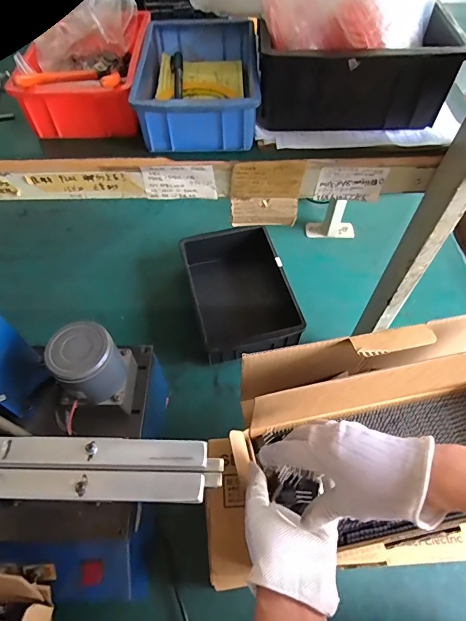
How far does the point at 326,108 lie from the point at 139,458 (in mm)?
418

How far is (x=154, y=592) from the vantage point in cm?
56.6

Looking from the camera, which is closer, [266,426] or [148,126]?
[148,126]

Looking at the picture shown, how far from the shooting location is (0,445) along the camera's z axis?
1.281ft

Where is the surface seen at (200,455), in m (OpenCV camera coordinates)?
(-0.032, 0.145, 0.387)

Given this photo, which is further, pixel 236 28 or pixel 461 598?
pixel 461 598

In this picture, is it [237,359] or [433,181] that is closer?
[433,181]

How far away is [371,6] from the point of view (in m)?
0.359

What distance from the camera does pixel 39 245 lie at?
0.966 m

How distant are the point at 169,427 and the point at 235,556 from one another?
291 millimetres

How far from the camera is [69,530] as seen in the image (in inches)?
18.21

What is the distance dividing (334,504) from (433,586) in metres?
0.397

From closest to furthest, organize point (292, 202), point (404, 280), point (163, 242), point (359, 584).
point (292, 202) → point (404, 280) → point (359, 584) → point (163, 242)

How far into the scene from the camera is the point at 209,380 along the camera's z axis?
0.774 meters

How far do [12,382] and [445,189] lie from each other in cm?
56.4

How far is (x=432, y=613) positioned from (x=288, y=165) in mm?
662

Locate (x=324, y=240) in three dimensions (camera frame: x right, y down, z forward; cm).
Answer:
(22.9, -17.6, 97.2)

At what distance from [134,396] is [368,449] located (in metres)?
0.333

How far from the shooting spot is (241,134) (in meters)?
0.423

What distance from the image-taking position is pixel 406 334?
1.378 ft

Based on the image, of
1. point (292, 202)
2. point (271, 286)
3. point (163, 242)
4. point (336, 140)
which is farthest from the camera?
point (163, 242)

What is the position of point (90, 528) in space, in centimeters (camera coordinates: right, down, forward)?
(-16.9, 25.9, 46.0)

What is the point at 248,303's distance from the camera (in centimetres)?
89.4
